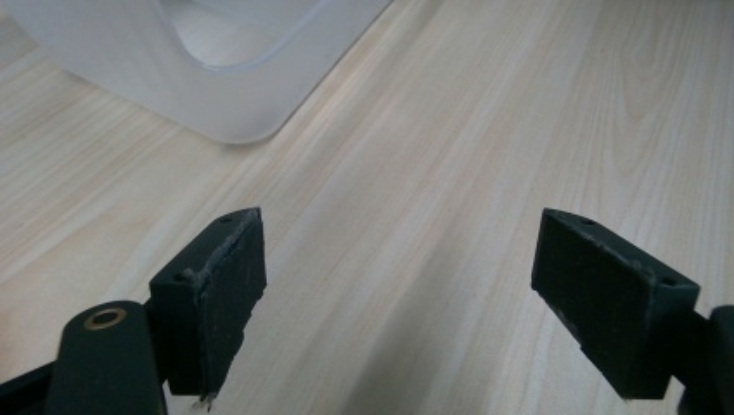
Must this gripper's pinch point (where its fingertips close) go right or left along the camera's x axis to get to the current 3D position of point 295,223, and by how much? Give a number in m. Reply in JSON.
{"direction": "left", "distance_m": 0.040}

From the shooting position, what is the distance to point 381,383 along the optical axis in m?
0.13

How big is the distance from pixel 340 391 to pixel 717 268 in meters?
0.17

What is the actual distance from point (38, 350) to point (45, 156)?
0.287 ft

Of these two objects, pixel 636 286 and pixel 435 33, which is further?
pixel 435 33

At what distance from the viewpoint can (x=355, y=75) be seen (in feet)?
0.68

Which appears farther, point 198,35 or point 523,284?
point 198,35

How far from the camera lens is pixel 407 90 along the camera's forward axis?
0.20m

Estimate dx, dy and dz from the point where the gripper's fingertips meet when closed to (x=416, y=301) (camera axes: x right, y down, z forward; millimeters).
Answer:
(9, 30, 31)

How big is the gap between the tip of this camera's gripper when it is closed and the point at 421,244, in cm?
4.6

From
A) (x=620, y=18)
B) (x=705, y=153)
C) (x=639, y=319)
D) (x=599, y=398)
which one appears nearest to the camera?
(x=639, y=319)

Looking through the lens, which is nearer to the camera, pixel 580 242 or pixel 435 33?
pixel 580 242

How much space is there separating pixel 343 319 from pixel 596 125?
0.550 feet

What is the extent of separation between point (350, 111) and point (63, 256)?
0.451ft

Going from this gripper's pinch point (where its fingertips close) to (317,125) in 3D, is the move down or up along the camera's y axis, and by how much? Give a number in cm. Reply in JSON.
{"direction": "up", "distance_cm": 4.7}

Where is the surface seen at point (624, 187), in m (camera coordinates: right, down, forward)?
(0.124, -0.009, 0.178)

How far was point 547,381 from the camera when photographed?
0.430 feet

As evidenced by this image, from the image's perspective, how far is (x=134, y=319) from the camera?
62mm

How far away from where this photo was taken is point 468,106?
0.20m

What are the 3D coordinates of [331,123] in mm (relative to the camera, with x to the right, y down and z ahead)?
(-17, -41, 187)

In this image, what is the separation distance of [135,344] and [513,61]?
9.15 inches

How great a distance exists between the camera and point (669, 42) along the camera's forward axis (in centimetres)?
24.2

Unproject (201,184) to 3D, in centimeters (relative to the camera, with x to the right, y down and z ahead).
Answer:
(-7.2, -1.0, 16.4)

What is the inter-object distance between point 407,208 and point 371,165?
2.8cm

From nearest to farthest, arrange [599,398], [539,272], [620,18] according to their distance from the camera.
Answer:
1. [539,272]
2. [599,398]
3. [620,18]

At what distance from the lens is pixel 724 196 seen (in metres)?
0.18

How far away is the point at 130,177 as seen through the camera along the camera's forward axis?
0.16 metres
